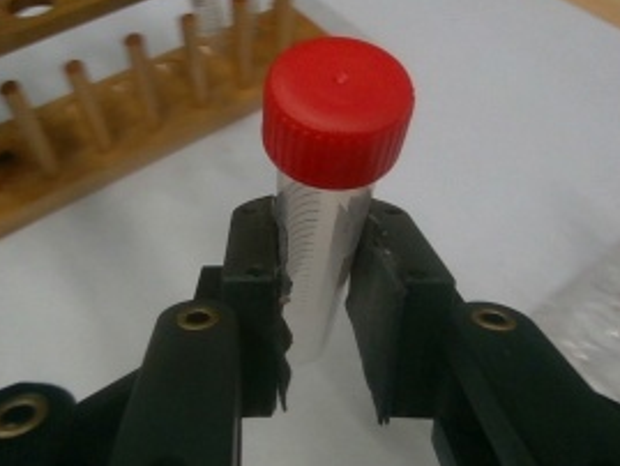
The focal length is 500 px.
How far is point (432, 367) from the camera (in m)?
0.077
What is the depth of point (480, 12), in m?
0.368
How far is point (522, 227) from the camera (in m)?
0.260
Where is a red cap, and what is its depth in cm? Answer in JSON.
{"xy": [337, 86], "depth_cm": 5.6}
